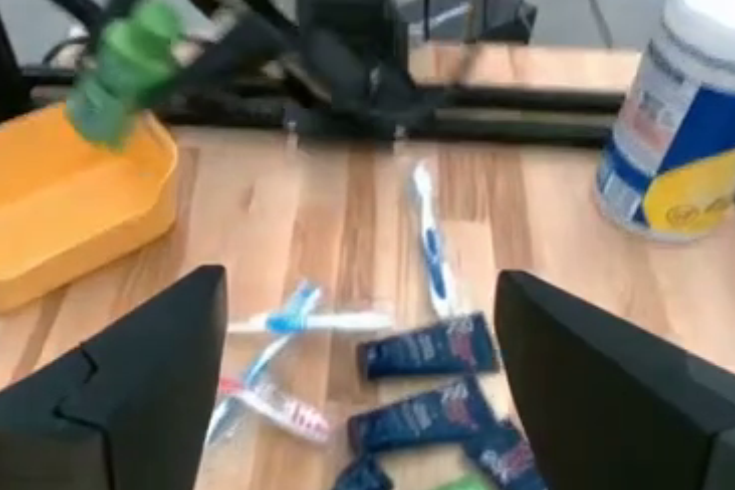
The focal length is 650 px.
1. What's the remaining forward stroke to the green bottle at x=135, y=63?
It's 217 millimeters.
2. Tell me the sideways distance I'd have to cover to line up with the green bottle at x=135, y=63.
90 millimeters left to line up with the green bottle at x=135, y=63.
